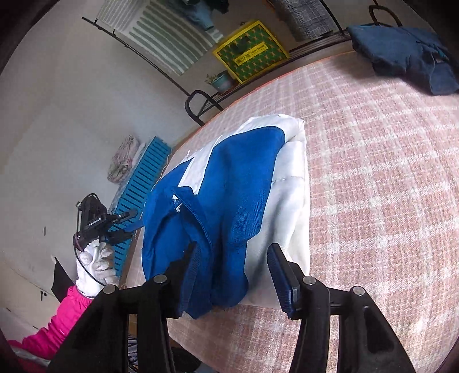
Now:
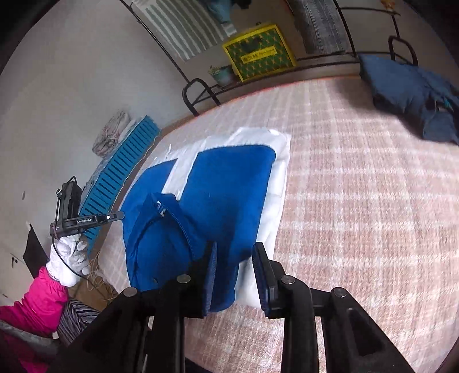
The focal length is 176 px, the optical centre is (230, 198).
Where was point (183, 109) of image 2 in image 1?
[189, 124]
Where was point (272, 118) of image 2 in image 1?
[278, 108]
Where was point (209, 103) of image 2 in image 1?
[214, 111]
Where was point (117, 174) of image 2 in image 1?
[136, 198]
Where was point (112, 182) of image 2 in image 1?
[133, 206]
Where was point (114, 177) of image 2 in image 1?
[134, 201]
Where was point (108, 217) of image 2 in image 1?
moved
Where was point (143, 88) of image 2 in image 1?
[146, 110]
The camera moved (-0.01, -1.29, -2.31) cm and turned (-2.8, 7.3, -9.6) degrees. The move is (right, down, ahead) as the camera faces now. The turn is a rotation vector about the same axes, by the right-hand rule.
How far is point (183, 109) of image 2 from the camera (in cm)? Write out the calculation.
Match in image 1: (189, 124)
Lens distortion: too large to triangulate
Depth by eye ~ 175.5 cm
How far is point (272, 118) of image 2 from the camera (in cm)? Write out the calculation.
Match in image 1: (278, 108)
Lens distortion: too large to triangulate
Depth by eye ~ 35.9 cm
